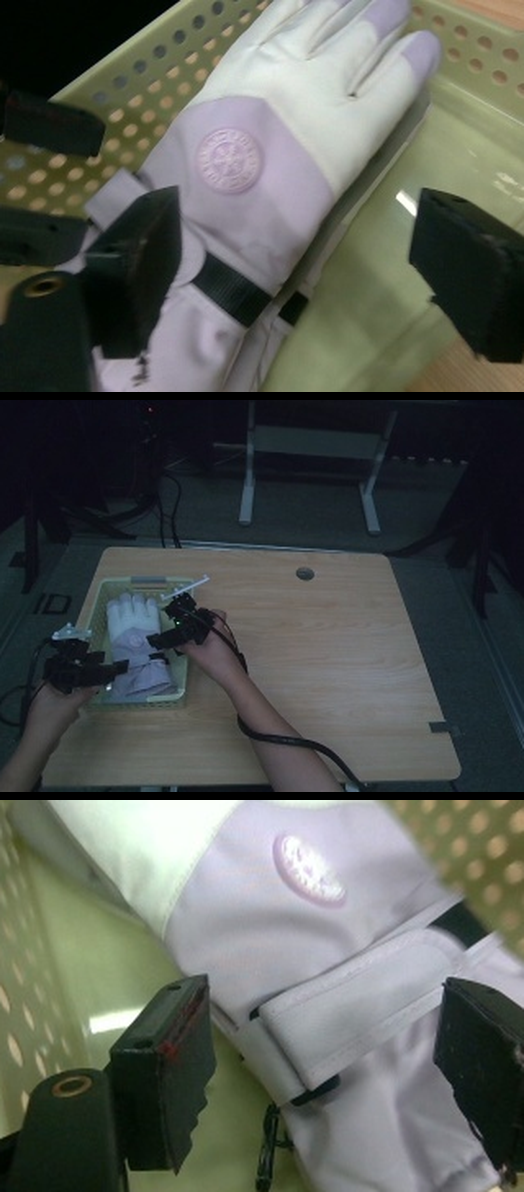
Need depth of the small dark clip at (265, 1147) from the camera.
16.8 centimetres
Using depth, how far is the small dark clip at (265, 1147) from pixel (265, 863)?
11.0 centimetres
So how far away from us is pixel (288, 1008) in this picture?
10.2 centimetres
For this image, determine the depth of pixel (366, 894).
14.2 centimetres
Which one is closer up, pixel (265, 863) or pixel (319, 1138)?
Pixel (319, 1138)
